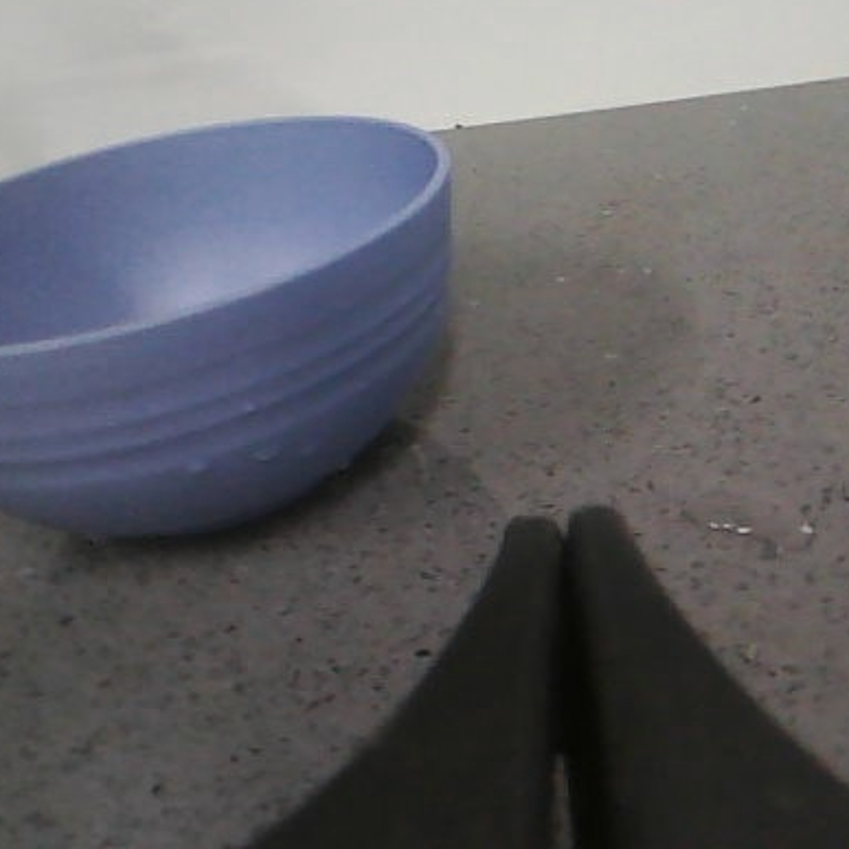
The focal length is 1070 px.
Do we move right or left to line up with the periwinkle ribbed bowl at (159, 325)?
left
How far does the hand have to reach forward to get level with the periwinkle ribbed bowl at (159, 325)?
approximately 0.09m
